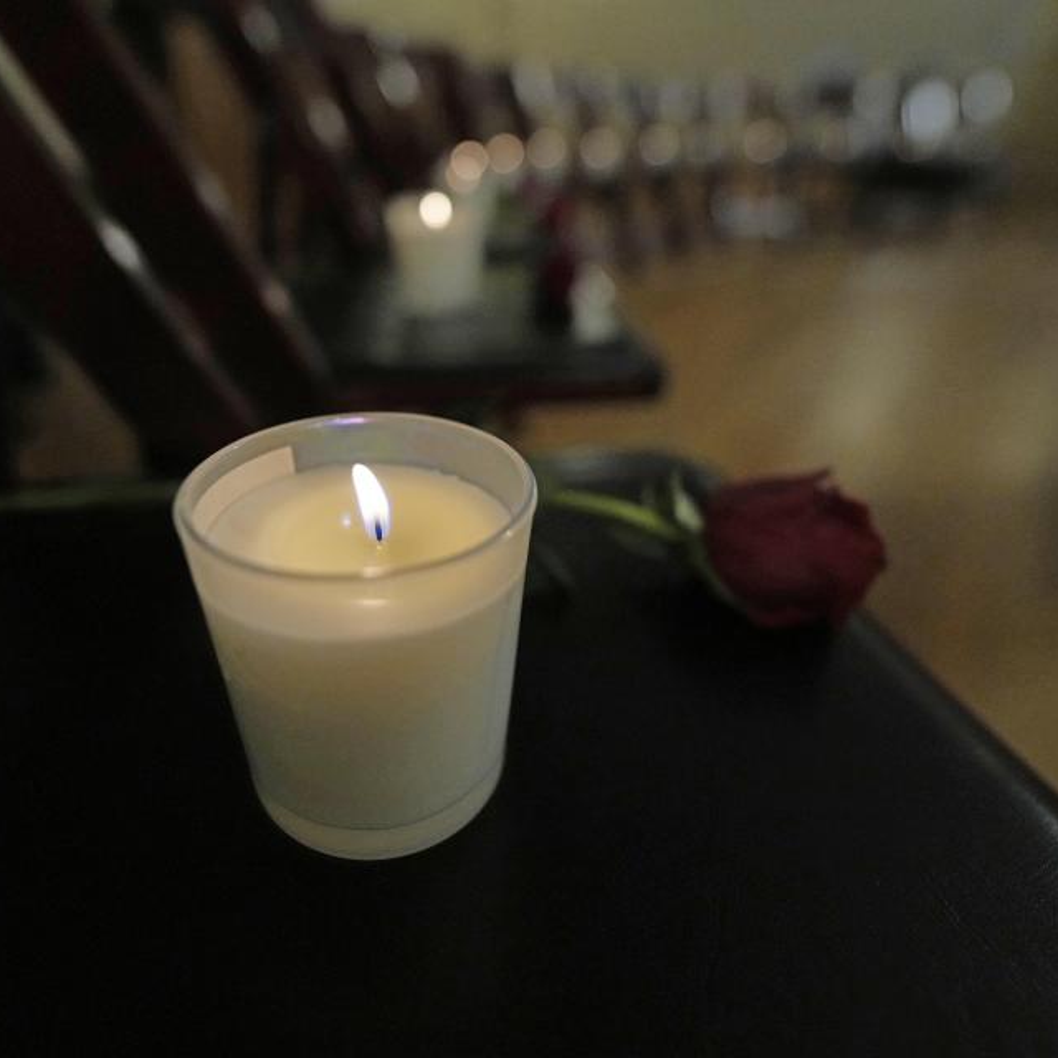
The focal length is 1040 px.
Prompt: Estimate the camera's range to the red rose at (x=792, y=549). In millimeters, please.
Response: 281

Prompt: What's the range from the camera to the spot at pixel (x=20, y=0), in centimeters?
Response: 34.9

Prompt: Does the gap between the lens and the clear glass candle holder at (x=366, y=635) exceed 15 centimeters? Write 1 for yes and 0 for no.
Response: 1

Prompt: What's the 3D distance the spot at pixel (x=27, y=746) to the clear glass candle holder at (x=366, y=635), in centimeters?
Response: 11.5

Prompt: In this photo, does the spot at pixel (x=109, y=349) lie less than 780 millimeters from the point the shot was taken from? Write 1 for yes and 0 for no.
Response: 1

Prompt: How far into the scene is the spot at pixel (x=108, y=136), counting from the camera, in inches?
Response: 15.0

